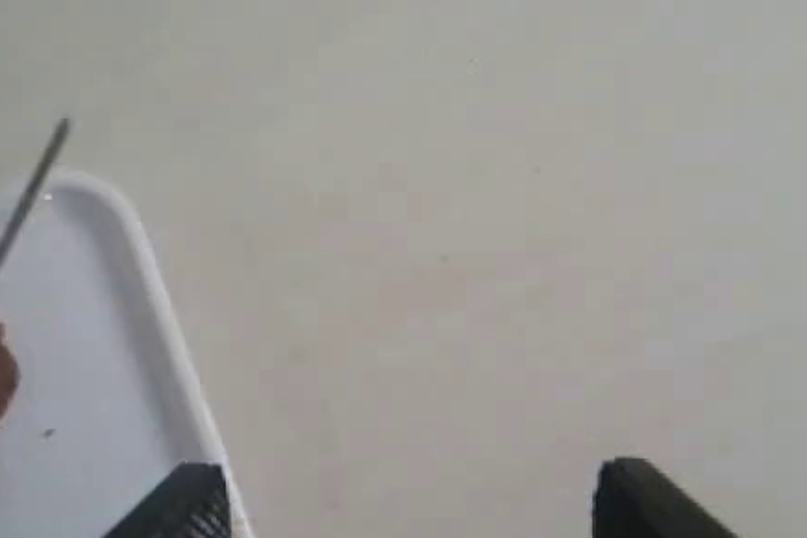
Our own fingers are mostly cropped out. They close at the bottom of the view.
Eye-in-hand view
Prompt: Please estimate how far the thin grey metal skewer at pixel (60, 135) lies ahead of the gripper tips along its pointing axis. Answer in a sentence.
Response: To be level with the thin grey metal skewer at pixel (60, 135), the gripper must still advance 24.7 centimetres.

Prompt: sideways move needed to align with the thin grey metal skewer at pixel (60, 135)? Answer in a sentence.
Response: The TCP must translate sideways to align with the thin grey metal skewer at pixel (60, 135), by 13.0 centimetres to the left.

